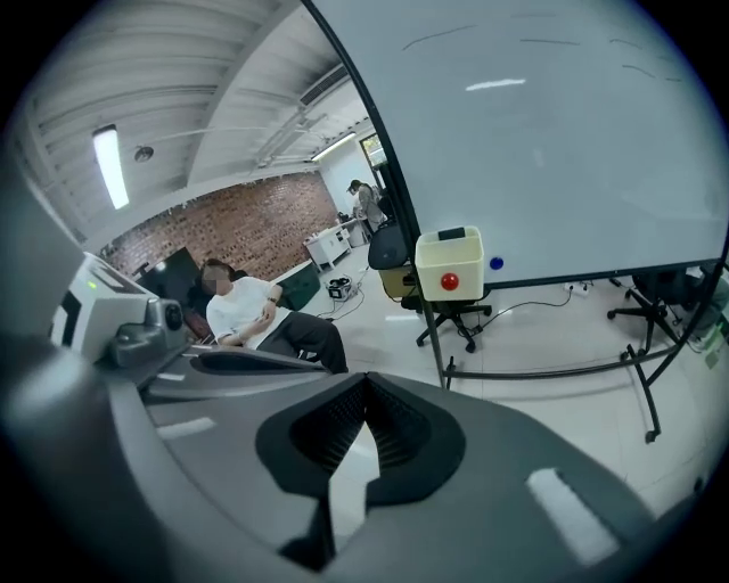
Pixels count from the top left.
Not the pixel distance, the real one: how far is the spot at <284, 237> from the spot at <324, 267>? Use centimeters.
Approx. 115 cm
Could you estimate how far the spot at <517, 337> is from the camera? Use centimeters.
Approx. 100 cm
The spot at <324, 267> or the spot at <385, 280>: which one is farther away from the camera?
The spot at <324, 267>
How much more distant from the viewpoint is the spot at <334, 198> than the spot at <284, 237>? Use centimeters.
Approx. 56 cm
